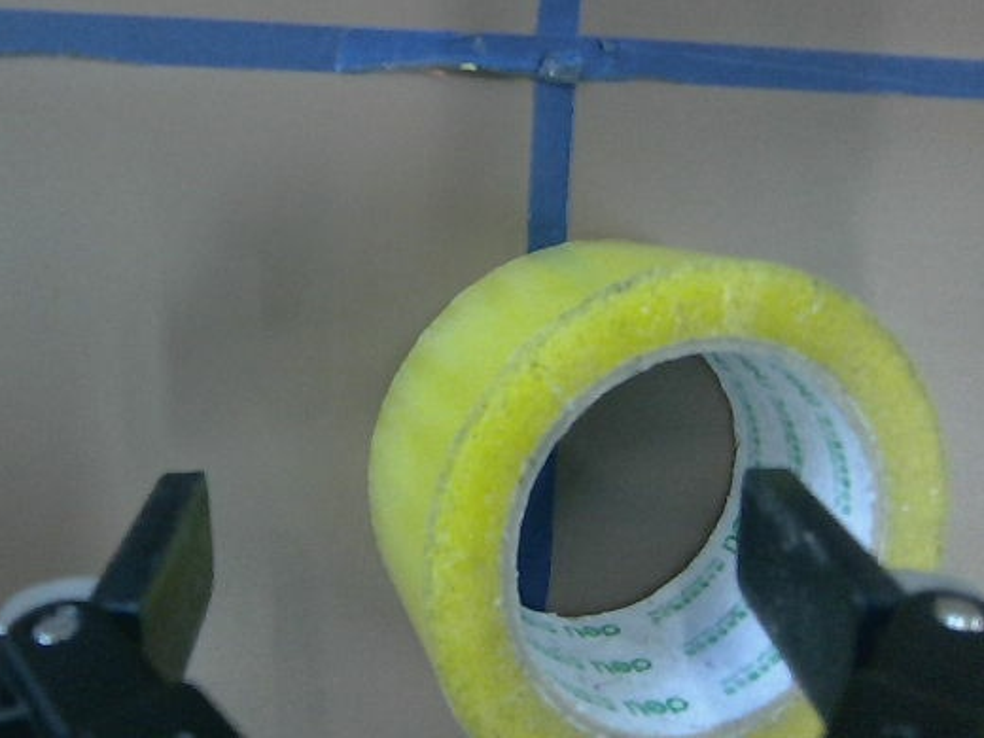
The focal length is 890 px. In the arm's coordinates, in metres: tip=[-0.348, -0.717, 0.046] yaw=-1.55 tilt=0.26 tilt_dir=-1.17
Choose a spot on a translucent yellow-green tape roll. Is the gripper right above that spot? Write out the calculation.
Translucent yellow-green tape roll: pixel (829, 402)
Where the gripper would land: (472, 495)
Gap right in the picture: about 0.076 m
Gap up in the picture: about 0.010 m
Picture right, in the arm's axes = (cos(yaw), sin(yaw)) = (cos(-1.55), sin(-1.55)) = (0.021, -1.000)
Picture up, in the arm's axes = (-sin(yaw), cos(yaw)) = (1.000, 0.021)
Move = gap right * picture right + gap up * picture up = 0.076 * (0.021, -1.000) + 0.010 * (1.000, 0.021) = (0.012, -0.076) m
Target = tip + move = (-0.348, -0.717) + (0.012, -0.076) = (-0.336, -0.793) m
Length of the move = sqrt(0.012^2 + (-0.076)^2) = 0.077 m
Lined up (within 0.02 m)? 0.077 >= 0.02, so no
